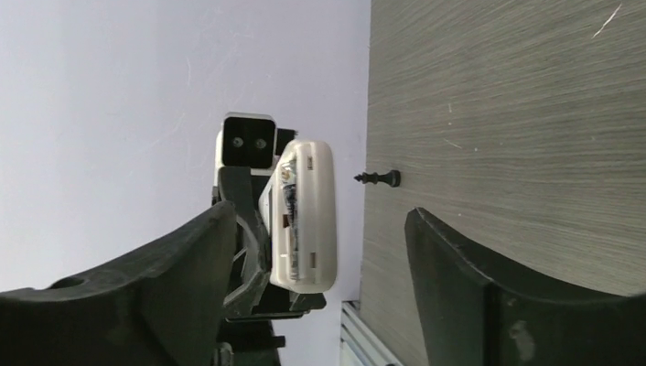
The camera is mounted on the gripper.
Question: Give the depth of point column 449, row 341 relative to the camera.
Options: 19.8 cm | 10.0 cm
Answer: 10.0 cm

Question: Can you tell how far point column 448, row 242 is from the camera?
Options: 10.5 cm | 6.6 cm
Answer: 10.5 cm

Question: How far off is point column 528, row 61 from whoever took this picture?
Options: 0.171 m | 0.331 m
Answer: 0.331 m

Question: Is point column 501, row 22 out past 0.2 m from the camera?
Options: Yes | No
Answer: Yes

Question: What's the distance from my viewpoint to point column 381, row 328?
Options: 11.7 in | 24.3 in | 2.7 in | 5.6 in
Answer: 24.3 in

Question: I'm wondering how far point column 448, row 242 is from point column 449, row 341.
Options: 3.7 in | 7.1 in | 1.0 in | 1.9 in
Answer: 1.0 in

